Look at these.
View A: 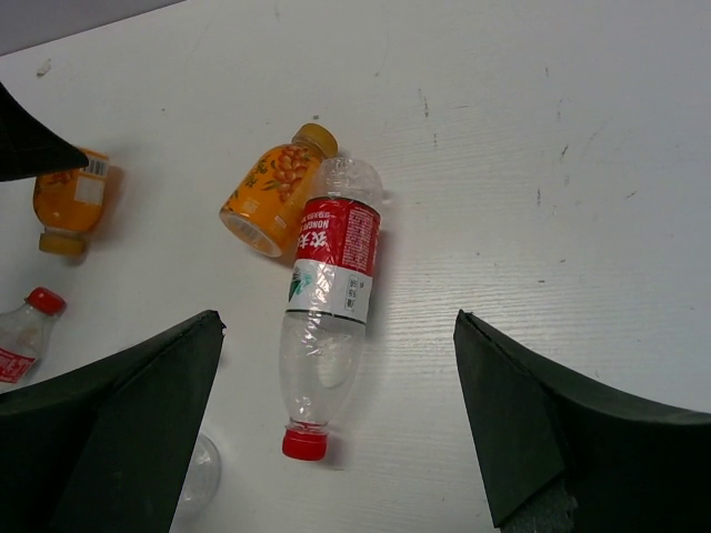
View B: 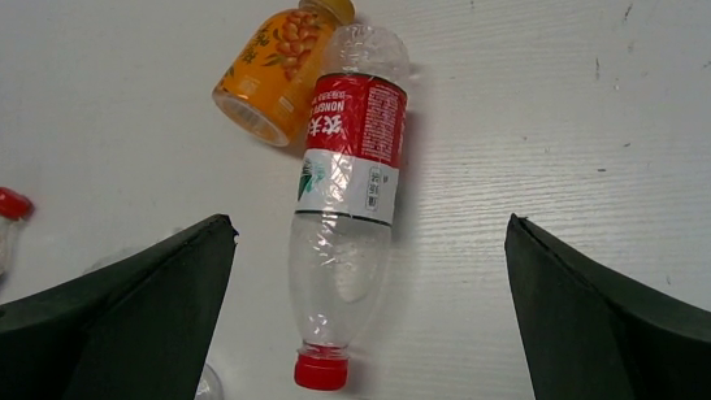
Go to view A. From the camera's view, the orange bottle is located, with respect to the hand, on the left.
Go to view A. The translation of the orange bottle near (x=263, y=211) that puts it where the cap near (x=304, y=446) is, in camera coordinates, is 3.8 cm right, 17.1 cm down and 3.8 cm back.
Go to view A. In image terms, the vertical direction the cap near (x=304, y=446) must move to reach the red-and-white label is up.
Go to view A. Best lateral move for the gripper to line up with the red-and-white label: left.
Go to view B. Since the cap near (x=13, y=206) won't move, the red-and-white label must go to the left in the image to meet it.
